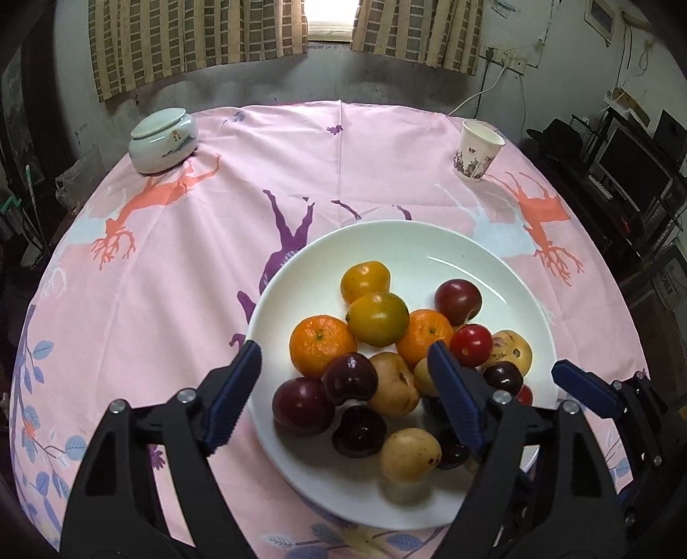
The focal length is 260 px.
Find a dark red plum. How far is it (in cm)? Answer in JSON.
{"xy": [350, 379], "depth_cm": 13.7}
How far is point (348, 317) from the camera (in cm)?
17.1
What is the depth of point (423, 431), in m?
0.14
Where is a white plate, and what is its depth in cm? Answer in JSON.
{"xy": [430, 245], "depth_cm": 24.7}
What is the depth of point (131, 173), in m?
0.34
